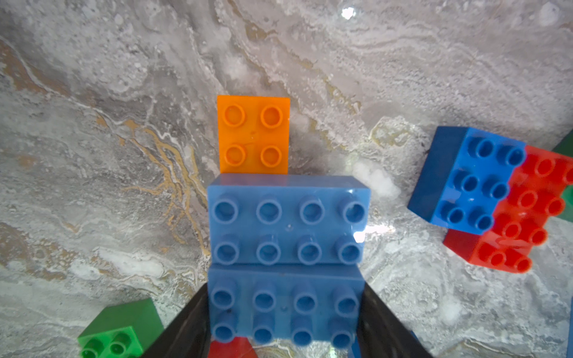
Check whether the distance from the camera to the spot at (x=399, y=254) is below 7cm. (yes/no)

no

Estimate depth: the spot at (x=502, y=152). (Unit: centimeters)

It's 10cm away.

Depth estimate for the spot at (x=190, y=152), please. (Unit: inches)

About 4in from the camera.

